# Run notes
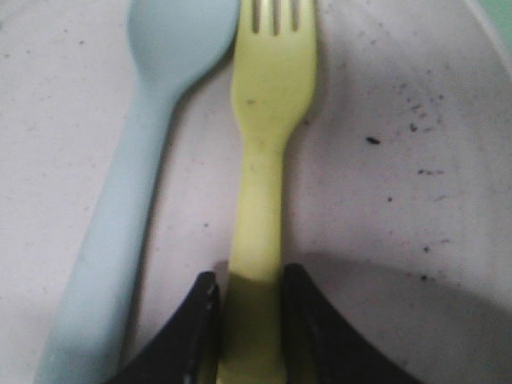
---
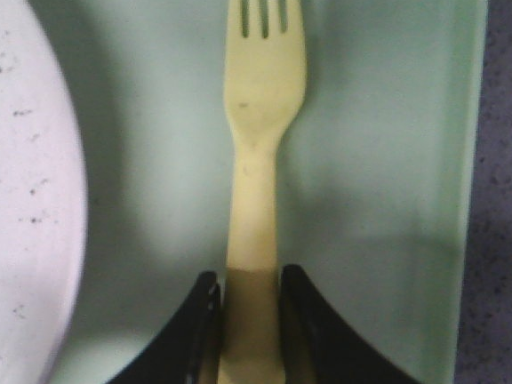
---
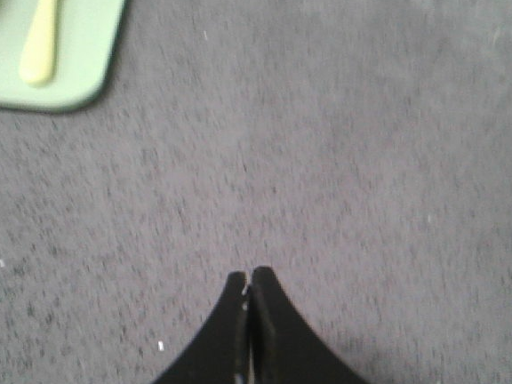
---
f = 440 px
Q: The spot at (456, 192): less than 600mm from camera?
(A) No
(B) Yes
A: B
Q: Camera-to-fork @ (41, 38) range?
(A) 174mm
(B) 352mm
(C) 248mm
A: B
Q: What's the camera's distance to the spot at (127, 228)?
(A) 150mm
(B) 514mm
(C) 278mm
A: C
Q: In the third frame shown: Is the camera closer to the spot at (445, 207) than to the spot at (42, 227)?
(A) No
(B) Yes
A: A
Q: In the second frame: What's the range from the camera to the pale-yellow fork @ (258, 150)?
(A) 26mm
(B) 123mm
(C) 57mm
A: B
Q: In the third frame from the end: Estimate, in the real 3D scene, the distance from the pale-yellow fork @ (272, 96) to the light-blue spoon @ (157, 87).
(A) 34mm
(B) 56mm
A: A
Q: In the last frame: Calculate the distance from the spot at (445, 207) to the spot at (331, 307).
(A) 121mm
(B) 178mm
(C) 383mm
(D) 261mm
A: A
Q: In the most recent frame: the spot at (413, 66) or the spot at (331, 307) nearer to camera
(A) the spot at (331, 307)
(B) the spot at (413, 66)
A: A
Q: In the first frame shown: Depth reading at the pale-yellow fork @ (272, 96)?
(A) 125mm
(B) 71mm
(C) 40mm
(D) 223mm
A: A
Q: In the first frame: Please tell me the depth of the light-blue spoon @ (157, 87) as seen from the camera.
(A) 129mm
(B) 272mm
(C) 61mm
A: A
